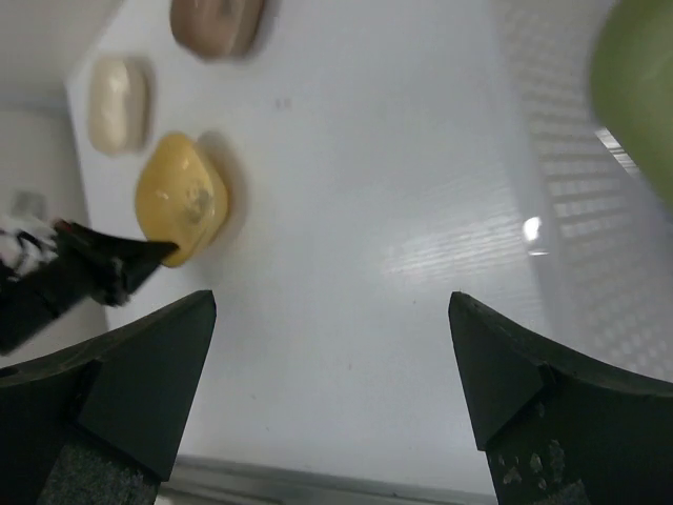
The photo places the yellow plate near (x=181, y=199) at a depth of 543 millimeters.
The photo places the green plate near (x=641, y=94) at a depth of 212 millimeters.
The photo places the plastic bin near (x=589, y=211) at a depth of 261 millimeters.
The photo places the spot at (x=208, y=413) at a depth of 560 millimeters.
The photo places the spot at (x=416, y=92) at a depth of 333 millimeters.
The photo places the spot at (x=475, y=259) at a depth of 311 millimeters.
